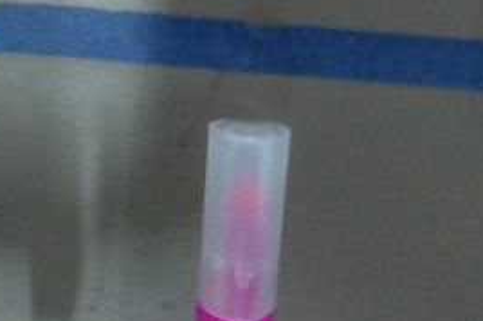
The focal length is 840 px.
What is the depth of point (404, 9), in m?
0.163
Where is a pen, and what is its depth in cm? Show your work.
Pixel: (246, 166)
Edge pixels: (198, 304), (272, 310)
Span in the image = √((272 - 198)² + (310 - 304)²) = 74 px
Physical span ≈ 1.5 cm
Depth = focal length · physical span / span in the image = 840 · 1.5 / 74 = 17.0 cm
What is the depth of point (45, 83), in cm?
16.6
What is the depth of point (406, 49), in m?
0.165
